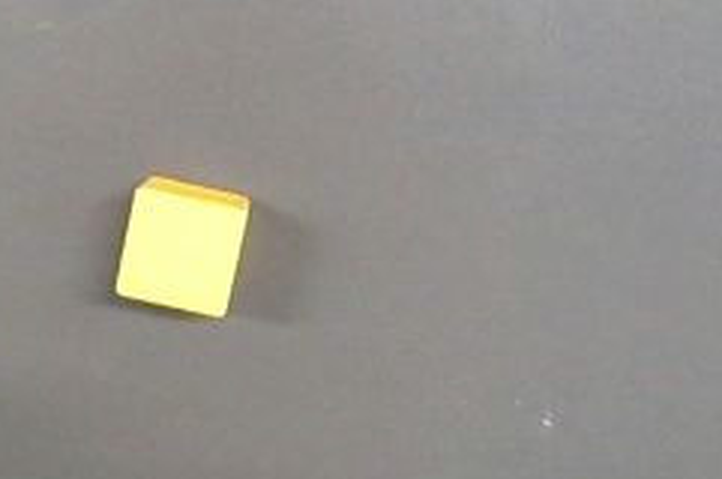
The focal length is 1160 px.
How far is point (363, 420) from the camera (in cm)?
57.3
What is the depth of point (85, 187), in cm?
56.1
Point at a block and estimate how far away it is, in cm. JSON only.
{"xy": [187, 229], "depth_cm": 51.1}
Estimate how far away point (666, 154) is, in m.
0.55
